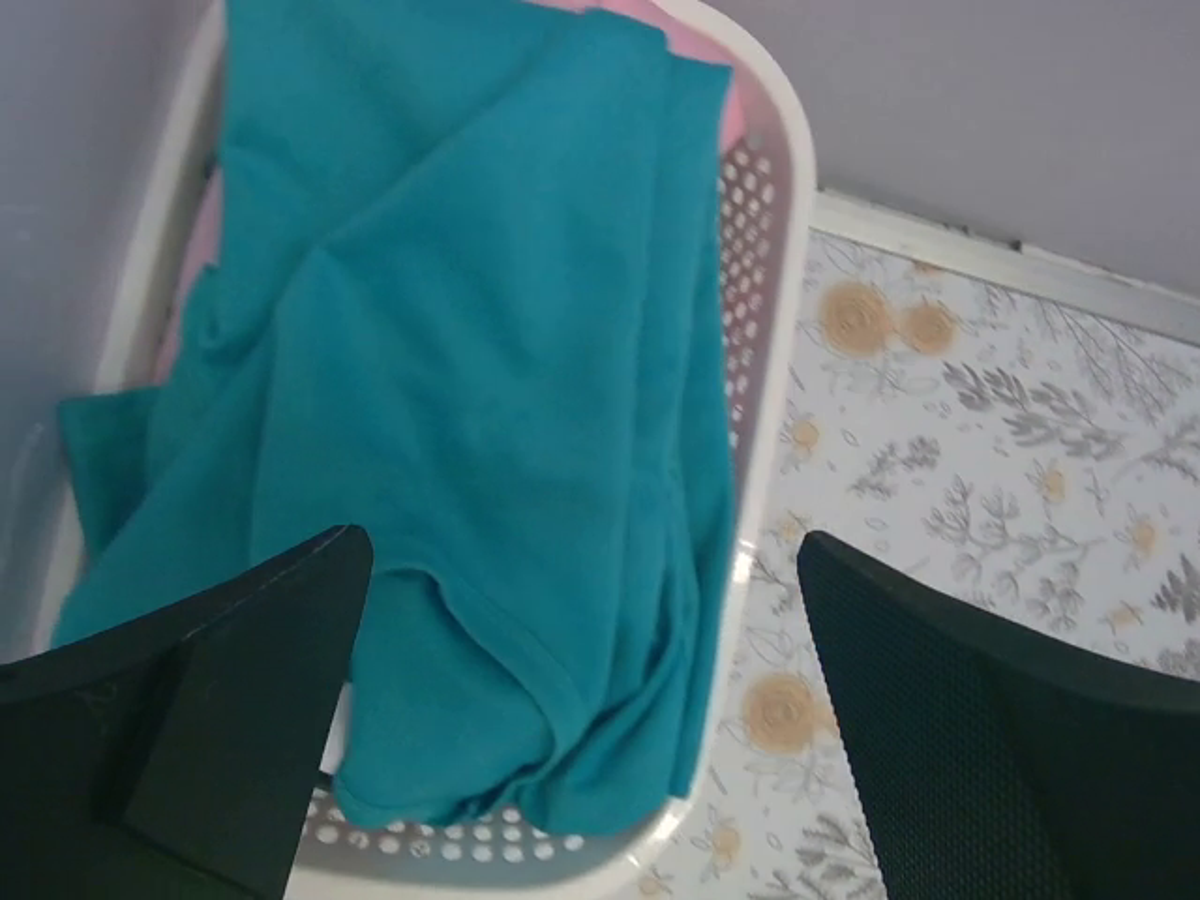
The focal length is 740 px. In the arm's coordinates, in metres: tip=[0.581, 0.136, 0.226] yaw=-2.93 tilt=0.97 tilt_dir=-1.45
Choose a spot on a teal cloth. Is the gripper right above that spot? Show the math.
Teal cloth: at (452, 329)
Spot straight below the gripper: (547, 537)
Gap right in the image ≈ -0.030 m
Gap up in the image ≈ 0.064 m
Image right, in the arm's axes = (cos(yaw), sin(yaw)) = (cos(-2.93), sin(-2.93)) = (-0.978, -0.210)
Image up, in the arm's axes = (-sin(yaw), cos(yaw)) = (0.210, -0.978)
Move = gap right × image right + gap up × image up = -0.030 × (-0.978, -0.210) + 0.064 × (0.210, -0.978) = (0.043, -0.056) m
New position = tip + move = (0.581, 0.136) + (0.043, -0.056) = (0.624, 0.080) m
Length of the move = √(0.043² + (-0.056)²) = 0.071 m
Lined up (within 0.02 m)? 0.071 ≥ 0.02, so no
